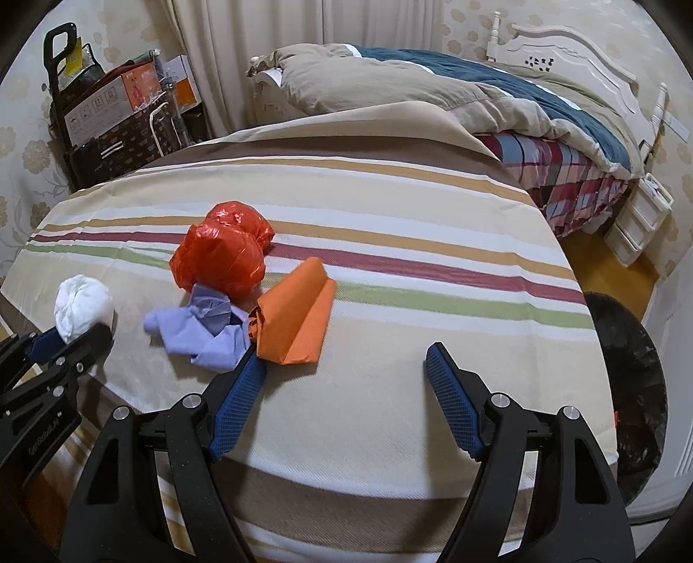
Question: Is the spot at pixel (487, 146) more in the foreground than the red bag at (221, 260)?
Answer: no

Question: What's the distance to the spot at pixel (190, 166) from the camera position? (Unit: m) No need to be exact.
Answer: Looks like 0.24 m.

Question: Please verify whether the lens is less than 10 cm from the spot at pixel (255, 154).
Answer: no

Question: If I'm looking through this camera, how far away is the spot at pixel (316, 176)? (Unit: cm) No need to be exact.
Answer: 21 cm from the camera.

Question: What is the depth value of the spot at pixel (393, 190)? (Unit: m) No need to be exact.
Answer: Estimated at 0.20 m.

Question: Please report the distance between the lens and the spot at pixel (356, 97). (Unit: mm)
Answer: Approximately 312 mm.

